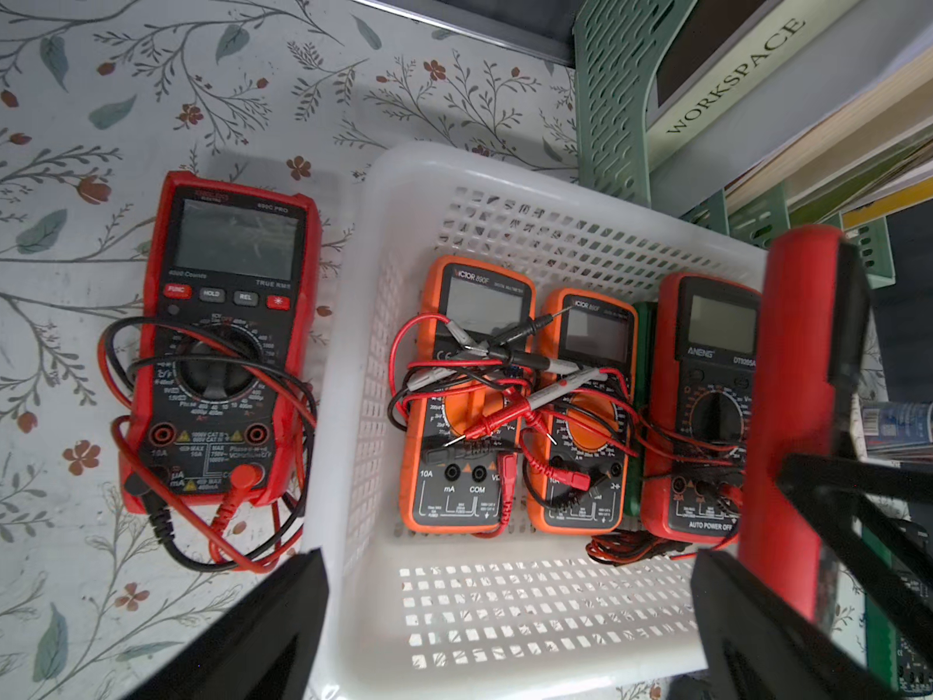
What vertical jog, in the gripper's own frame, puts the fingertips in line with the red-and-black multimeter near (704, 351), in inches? It's 1.9 in down.
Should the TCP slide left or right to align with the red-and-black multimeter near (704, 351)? Should be right.
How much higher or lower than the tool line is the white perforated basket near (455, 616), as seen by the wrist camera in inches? That's 5.5 in down, gripper frame.
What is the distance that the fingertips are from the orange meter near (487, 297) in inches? 7.8 in from the fingertips.
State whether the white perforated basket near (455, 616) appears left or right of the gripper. Hmm, left.
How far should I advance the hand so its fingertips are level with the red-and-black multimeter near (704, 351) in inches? Approximately 8.0 in.
